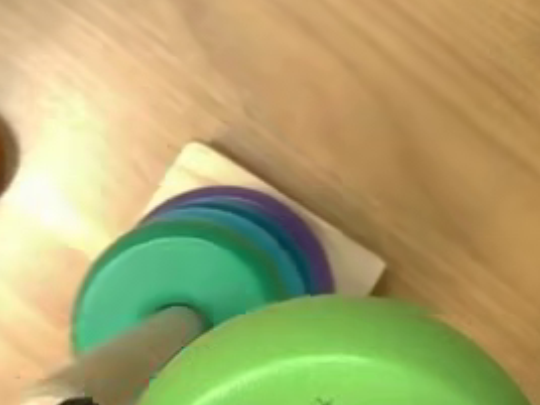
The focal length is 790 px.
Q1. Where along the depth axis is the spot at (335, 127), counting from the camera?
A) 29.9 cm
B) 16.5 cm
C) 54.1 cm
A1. A

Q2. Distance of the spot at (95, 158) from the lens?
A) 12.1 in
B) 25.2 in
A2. A

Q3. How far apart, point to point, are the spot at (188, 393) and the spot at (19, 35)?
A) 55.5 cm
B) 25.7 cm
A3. B

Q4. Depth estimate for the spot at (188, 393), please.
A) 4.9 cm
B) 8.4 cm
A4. B

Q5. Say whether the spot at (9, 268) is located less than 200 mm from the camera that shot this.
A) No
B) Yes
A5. A

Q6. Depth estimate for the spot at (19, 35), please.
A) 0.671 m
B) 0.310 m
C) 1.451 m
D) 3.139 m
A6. B

